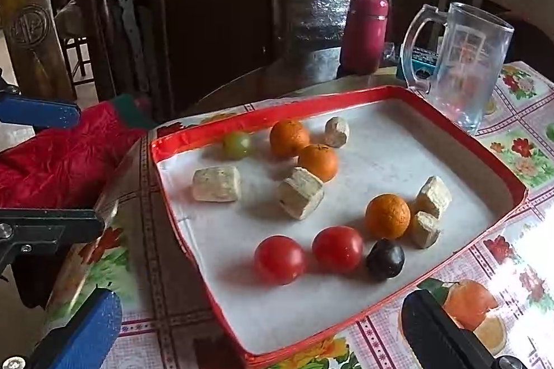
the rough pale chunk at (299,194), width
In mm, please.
33 millimeters
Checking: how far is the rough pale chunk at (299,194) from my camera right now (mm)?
244 millimeters
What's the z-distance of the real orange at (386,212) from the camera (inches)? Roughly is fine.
9 inches
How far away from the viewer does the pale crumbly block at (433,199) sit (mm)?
249 millimeters
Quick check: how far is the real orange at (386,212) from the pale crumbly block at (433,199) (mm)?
48 millimeters
